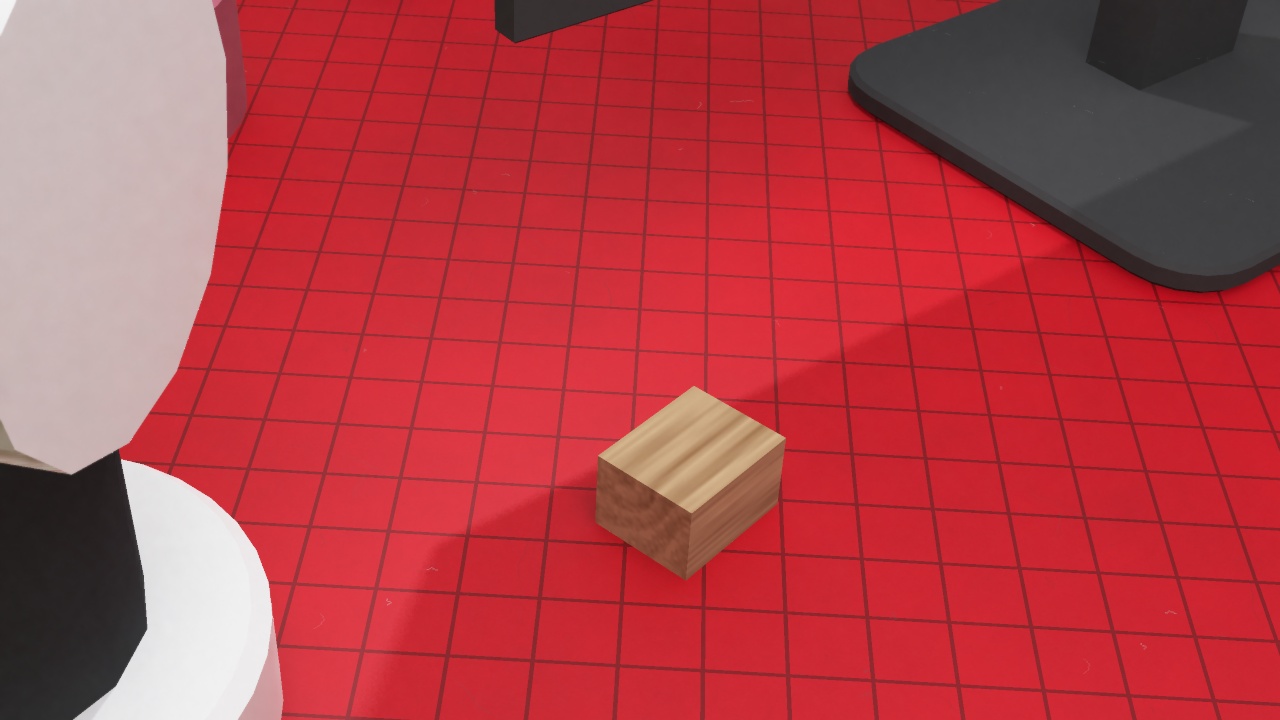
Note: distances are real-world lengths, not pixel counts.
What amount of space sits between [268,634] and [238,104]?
0.876ft

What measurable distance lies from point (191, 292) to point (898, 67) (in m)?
0.362

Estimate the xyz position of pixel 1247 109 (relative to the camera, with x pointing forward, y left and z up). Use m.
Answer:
(0.595, -0.216, 0.089)

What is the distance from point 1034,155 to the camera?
0.563 m

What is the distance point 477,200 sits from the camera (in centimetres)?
54.5

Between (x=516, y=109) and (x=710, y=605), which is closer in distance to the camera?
(x=710, y=605)

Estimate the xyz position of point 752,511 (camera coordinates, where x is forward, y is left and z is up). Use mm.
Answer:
(428, -29, -39)

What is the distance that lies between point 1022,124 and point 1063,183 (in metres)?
0.038

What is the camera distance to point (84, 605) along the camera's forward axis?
31.9 centimetres

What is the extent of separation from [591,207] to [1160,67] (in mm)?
219

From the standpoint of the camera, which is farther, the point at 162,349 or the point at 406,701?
the point at 406,701

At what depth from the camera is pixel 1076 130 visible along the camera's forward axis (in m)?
0.578

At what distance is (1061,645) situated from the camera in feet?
1.326

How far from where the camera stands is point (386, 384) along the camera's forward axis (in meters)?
0.470

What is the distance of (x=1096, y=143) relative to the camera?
57.2cm

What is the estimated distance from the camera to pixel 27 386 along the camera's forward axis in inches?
9.81
